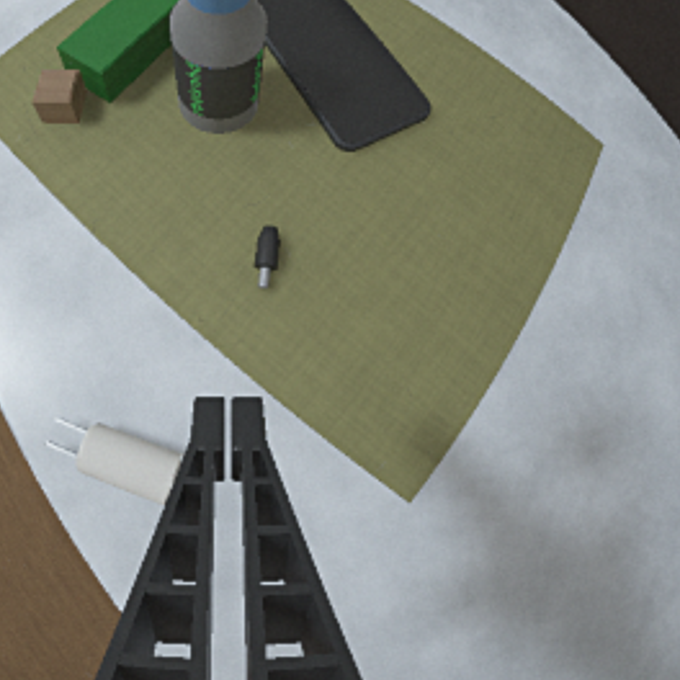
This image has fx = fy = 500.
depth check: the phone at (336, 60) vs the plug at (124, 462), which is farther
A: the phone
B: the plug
A: the phone
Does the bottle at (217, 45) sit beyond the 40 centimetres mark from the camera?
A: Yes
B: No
B: No
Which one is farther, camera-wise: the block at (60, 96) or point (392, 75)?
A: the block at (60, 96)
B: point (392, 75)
B: point (392, 75)
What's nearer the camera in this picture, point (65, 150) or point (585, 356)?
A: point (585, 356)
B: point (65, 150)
B: point (65, 150)
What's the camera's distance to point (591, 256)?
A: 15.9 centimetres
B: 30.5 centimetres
B: 30.5 centimetres
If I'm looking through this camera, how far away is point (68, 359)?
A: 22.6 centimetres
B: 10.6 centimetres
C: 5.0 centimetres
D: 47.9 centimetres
A: 22.6 centimetres
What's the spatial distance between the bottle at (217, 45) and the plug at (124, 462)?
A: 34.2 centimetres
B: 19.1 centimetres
B: 19.1 centimetres
